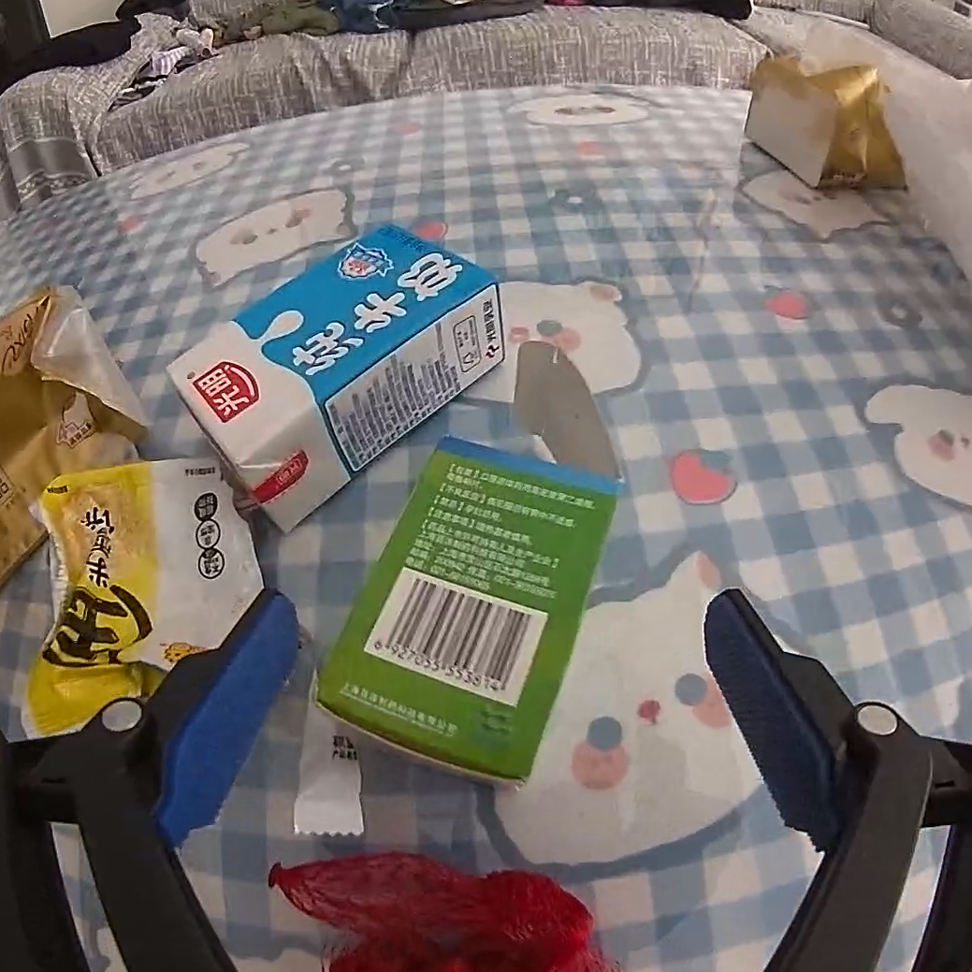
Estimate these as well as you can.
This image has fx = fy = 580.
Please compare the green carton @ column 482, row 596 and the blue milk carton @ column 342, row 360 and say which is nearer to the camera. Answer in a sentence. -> Out of the green carton @ column 482, row 596 and the blue milk carton @ column 342, row 360, closest to the camera is the green carton.
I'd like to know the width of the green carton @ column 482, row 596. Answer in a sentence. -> The width across the green carton @ column 482, row 596 works out to 5 cm.
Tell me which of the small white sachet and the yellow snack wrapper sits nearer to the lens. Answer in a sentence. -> Looking at the small white sachet and the yellow snack wrapper, what sits nearer the lens is the small white sachet.
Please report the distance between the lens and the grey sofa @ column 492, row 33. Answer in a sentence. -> By my estimate, the grey sofa is 78 cm from the camera.
